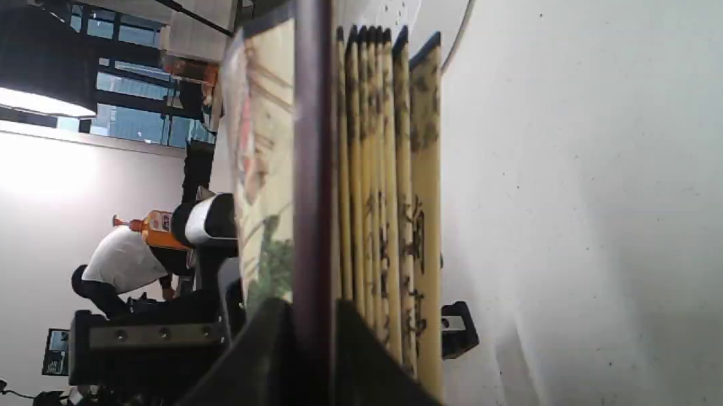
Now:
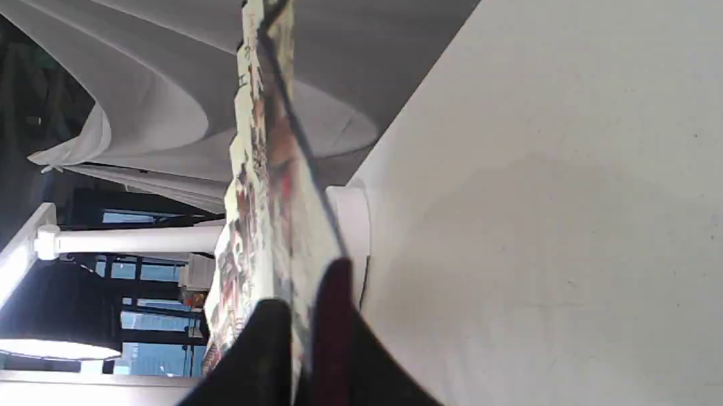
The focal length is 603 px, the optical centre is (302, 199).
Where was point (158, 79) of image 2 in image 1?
out of view
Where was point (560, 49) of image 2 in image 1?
out of view
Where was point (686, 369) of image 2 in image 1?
out of view
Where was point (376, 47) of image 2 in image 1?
out of view
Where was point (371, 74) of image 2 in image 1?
out of view
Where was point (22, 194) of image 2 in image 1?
out of view
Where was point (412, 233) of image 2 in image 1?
out of view
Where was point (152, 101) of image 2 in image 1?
out of view
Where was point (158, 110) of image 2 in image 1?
out of view
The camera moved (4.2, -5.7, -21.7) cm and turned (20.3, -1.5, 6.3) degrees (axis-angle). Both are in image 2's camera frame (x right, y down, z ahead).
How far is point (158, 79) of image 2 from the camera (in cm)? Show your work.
Same point in image 1: out of view, so can't triangulate
Depth ≈ 213.0 cm
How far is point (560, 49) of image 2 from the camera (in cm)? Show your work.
Same point in image 1: out of view, so can't triangulate
Depth ≈ 30.1 cm
